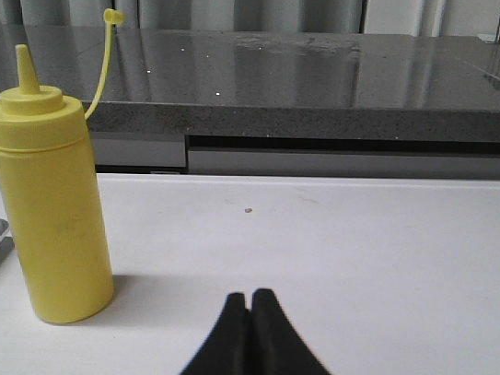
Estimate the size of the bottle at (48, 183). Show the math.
Physical span ≈ 20.1 cm
Edges: (17, 45), (79, 320)
Apparent span = √((79 - 17)² + (320 - 45)²) = 282 px
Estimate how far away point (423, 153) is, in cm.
59.3
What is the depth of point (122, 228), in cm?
47.9
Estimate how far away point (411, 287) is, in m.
0.40
